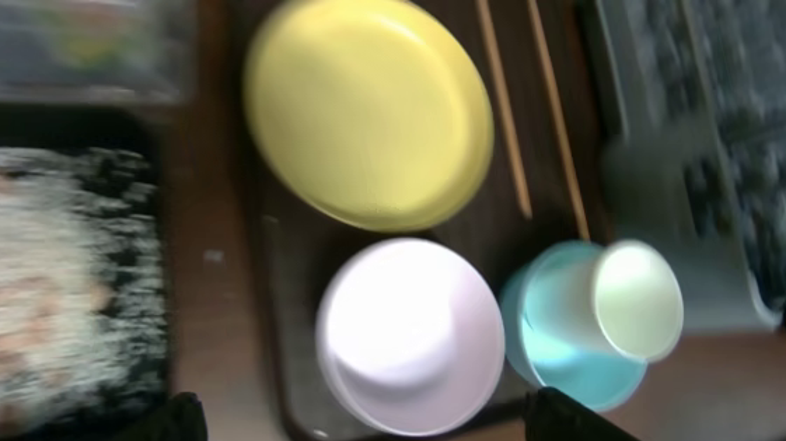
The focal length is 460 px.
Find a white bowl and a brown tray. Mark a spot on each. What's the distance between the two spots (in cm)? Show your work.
White bowl: pixel (409, 333), depth: about 31.6 cm
Brown tray: pixel (304, 244), depth: about 31.8 cm
Gap across the image: about 9.6 cm
Depth gap = 31.8 - 31.6 = 0.2 cm
Straight-line distance = sqrt(gap across the image^2 + depth gap^2) = sqrt(9.6^2 + 0.2^2) = 9.6 cm
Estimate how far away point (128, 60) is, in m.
0.281
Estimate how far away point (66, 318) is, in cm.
26.6
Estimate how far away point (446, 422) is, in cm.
28.0
